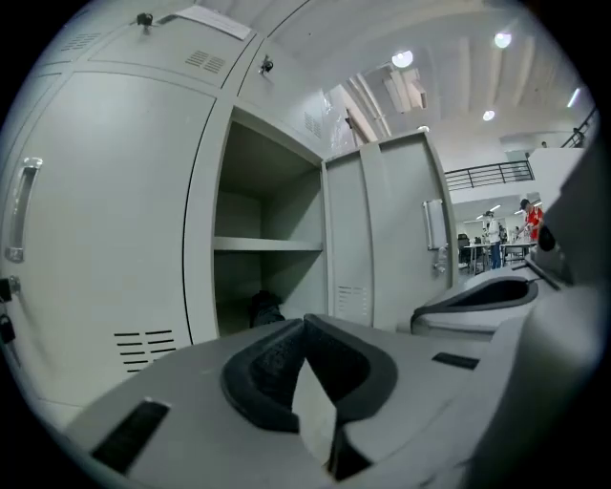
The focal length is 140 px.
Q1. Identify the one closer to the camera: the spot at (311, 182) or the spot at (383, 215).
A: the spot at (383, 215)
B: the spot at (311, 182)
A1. A: the spot at (383, 215)

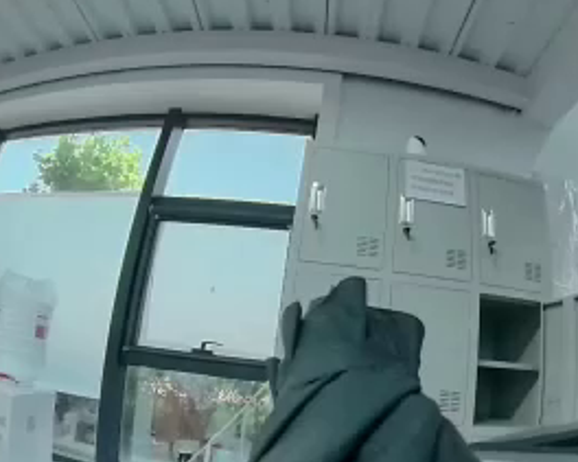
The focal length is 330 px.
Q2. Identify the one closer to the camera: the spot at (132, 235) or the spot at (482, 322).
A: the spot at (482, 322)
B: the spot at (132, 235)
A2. A: the spot at (482, 322)

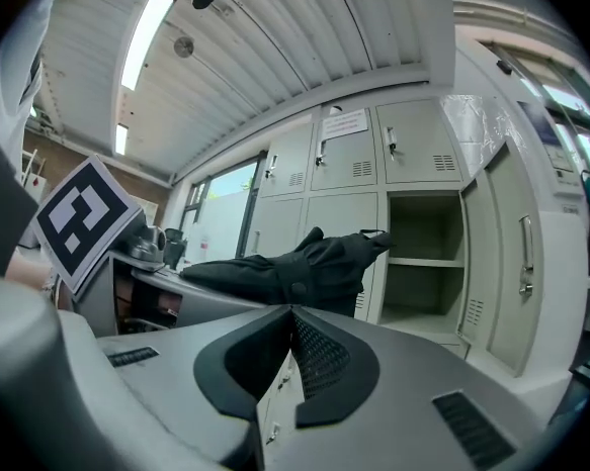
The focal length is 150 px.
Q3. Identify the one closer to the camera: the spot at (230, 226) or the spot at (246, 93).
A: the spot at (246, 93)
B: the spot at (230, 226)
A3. A: the spot at (246, 93)

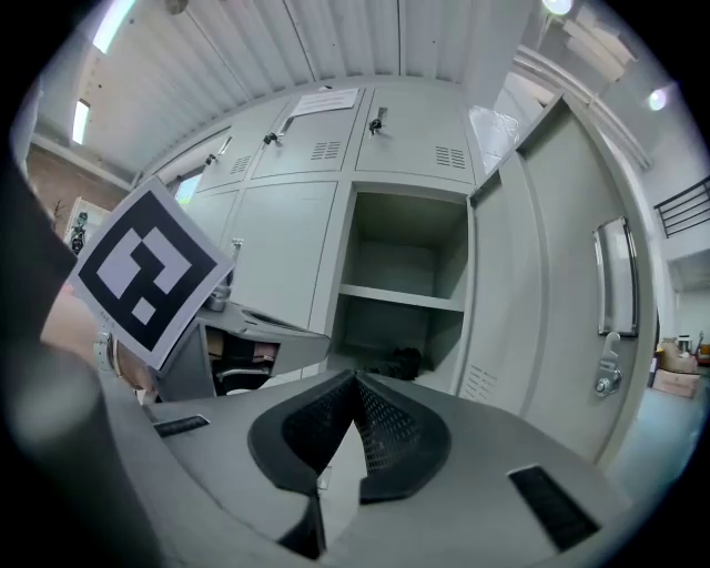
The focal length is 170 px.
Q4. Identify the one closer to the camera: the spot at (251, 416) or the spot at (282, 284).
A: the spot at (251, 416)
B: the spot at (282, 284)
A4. A: the spot at (251, 416)

